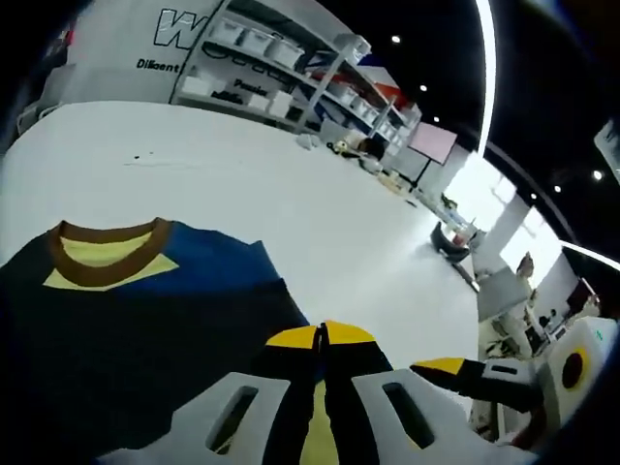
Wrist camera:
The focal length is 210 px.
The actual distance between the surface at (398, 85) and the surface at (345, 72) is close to 2.00 m.
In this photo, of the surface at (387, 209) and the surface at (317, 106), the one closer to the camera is the surface at (387, 209).
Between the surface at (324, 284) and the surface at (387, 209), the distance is 0.53 m.
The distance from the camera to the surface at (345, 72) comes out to 2.29 m.
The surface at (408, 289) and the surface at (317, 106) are 3.31 m apart.
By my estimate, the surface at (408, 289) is 0.32 m from the camera.
